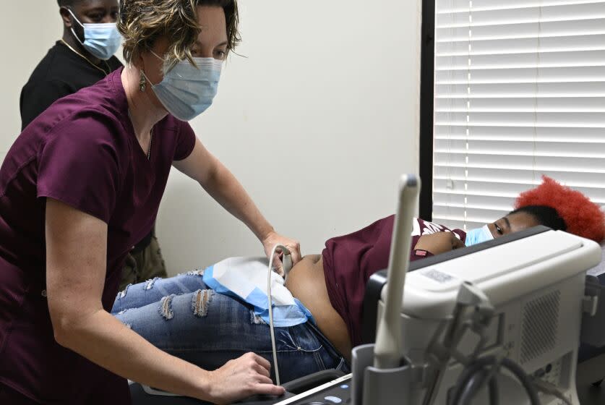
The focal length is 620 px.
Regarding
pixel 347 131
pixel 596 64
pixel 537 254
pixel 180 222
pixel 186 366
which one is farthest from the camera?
pixel 180 222

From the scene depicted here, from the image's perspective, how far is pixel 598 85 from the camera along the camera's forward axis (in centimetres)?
202

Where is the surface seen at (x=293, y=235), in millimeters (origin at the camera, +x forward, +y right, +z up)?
(2568, -39, -137)

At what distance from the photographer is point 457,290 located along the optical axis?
77 centimetres

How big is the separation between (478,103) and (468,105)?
4 cm

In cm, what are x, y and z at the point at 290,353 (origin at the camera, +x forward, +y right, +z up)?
(150, -3, -37)

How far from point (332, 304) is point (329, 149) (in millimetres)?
998

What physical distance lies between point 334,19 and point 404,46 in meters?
0.30

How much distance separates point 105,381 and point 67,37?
54.9 inches

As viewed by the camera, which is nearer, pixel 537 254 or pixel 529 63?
pixel 537 254

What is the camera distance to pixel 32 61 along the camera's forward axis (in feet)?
10.4

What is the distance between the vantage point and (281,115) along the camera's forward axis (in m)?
2.52

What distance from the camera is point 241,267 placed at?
170 centimetres

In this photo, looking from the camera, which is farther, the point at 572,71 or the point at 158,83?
the point at 572,71

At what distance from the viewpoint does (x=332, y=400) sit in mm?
1002

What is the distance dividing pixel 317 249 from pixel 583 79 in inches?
45.4

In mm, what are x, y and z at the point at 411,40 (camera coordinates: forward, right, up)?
(2211, 391, 581)

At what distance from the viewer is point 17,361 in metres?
1.27

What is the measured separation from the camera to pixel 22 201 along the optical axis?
1215 mm

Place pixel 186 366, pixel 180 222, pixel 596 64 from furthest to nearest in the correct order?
pixel 180 222 → pixel 596 64 → pixel 186 366

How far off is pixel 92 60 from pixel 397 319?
1.92 metres

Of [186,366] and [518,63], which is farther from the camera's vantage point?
[518,63]

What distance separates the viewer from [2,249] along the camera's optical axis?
4.21 feet
